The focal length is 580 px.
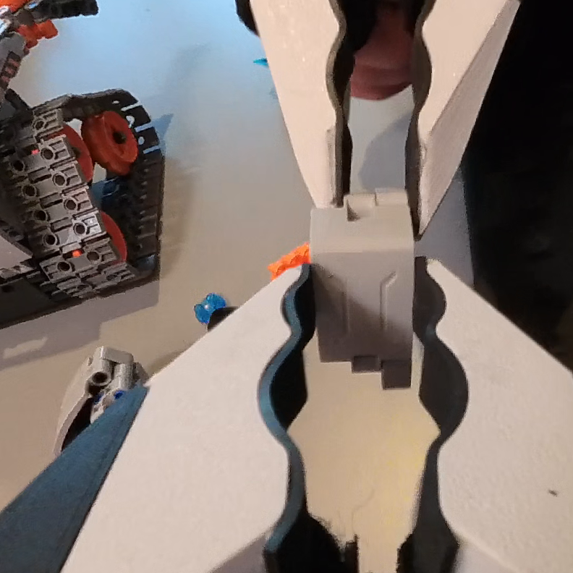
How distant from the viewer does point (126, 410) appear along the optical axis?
9.2 centimetres

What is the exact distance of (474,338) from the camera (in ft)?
0.328

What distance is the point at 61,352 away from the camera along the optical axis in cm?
31.8

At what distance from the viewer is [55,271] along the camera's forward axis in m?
0.301

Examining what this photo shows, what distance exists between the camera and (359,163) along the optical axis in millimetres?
311

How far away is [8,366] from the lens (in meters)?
0.328
